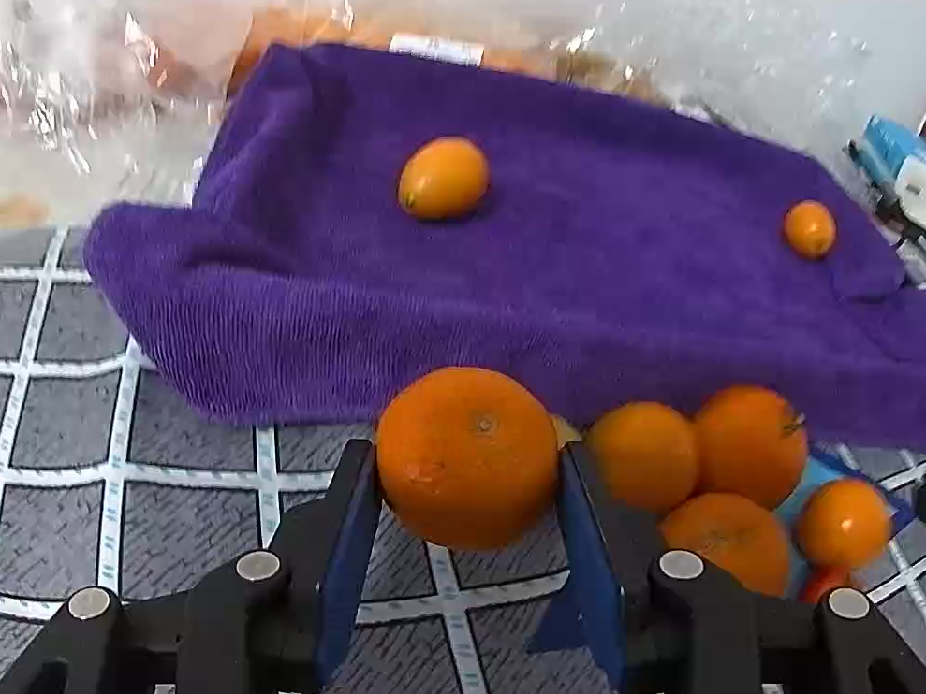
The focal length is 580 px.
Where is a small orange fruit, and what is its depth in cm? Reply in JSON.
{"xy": [468, 460], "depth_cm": 10.6}
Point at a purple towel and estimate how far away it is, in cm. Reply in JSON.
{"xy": [624, 262], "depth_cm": 24.5}
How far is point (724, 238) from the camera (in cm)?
28.4
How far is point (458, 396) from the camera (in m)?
0.12
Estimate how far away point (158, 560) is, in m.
0.12
